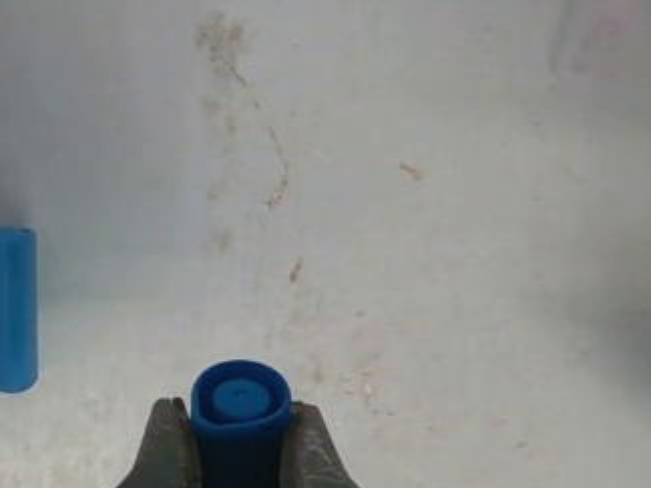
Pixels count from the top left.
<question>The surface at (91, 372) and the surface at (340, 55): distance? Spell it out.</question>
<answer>Nine centimetres</answer>
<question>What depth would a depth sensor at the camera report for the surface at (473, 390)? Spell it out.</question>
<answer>Twenty-three centimetres</answer>
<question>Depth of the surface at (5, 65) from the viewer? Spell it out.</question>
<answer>Sixteen centimetres</answer>
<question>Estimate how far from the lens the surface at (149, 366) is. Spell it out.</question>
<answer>Eighteen centimetres</answer>
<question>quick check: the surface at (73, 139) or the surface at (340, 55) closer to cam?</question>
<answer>The surface at (73, 139)</answer>
